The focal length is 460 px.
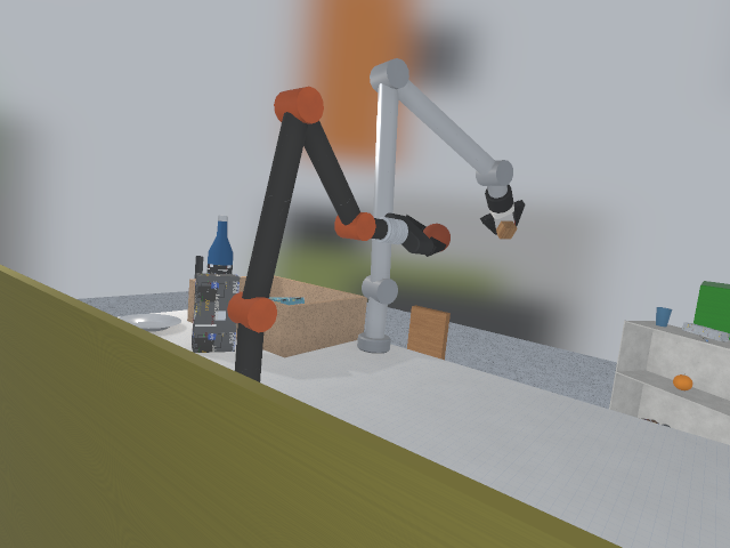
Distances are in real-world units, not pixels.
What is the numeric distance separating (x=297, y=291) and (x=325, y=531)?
1093 mm

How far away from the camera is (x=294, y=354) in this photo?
1088mm

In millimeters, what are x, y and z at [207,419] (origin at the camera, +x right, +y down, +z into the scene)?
(-160, 147, 465)

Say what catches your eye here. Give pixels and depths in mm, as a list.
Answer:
- box (213, 313): 1037 mm
- plate (152, 321): 1244 mm

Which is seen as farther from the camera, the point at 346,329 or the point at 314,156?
the point at 346,329

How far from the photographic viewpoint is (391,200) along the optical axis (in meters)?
1.137

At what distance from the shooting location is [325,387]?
0.906 m

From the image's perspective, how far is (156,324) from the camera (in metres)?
1.215

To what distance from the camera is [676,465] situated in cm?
72.9

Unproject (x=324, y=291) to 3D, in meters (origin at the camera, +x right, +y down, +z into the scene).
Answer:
(-0.120, 0.053, 1.366)

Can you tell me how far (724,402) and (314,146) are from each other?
2.296 m

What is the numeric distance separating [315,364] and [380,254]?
0.317 meters

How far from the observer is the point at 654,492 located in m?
0.641

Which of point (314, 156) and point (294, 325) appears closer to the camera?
point (314, 156)

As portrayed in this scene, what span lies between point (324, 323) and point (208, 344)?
28.1cm

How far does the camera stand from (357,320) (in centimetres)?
126.7

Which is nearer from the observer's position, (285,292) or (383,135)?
(383,135)

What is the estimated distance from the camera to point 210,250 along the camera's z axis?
1414mm
